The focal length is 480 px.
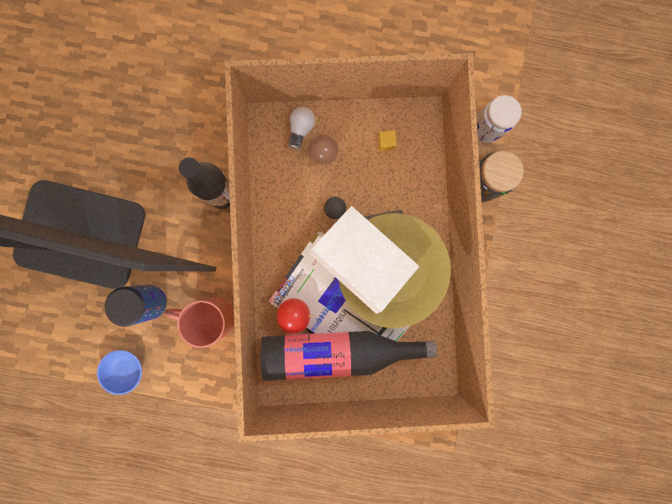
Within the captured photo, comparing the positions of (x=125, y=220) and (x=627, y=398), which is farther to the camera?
(x=627, y=398)

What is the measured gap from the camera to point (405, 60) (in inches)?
30.53

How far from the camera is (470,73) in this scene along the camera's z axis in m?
0.777

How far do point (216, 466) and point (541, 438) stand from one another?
3.873ft

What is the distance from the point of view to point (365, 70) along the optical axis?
2.639 feet

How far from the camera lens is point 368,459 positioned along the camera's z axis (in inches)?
68.09

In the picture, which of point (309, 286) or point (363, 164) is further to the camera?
point (363, 164)

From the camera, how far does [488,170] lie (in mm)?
823

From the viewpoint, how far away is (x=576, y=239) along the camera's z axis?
1.786 meters

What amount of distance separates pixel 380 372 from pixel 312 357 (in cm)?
18.1

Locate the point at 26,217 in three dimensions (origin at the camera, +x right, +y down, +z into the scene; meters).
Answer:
(-0.583, -0.066, 0.903)

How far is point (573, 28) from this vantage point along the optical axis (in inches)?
71.64

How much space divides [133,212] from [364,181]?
0.443 meters

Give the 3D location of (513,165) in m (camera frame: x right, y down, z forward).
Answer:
(0.306, -0.150, 0.825)

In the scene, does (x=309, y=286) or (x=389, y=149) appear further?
(x=389, y=149)

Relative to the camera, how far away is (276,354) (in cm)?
79.9

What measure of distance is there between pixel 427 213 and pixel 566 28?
1.364 m
